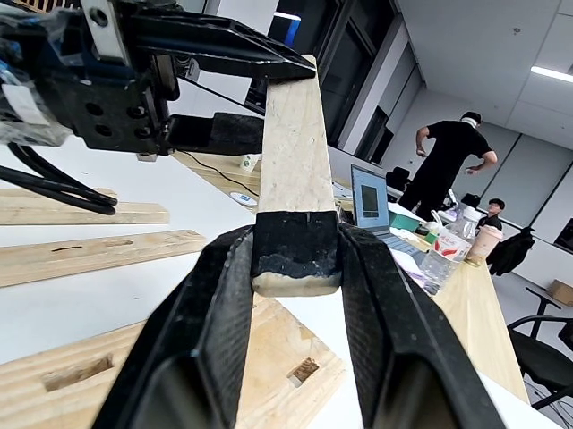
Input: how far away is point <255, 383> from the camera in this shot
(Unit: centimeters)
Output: 21.9cm
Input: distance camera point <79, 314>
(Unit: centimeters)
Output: 24.2cm
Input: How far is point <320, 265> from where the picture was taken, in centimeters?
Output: 8.6cm
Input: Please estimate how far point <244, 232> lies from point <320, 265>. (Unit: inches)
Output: 1.0in
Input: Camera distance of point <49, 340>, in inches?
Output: 8.3in
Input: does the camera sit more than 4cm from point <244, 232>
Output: Yep
